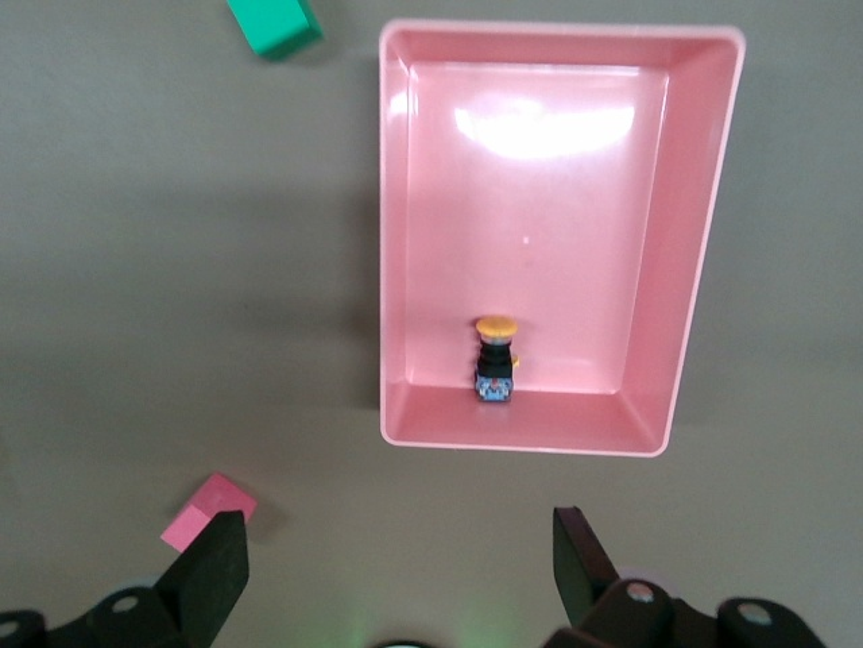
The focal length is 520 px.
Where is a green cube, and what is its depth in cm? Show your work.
Position in the image: (277, 23)
Opposite edges: (242, 29), (320, 29)
Apparent size = 320 − 242 = 78 px
True size ≈ 5.9 cm
Depth = focal length × true size / apparent size = 520 × 5.9 / 78 = 39.3 cm
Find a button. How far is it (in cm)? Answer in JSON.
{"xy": [495, 361], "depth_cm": 49.6}
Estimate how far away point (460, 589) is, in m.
0.622
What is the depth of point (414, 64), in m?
0.433
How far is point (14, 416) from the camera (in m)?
0.575
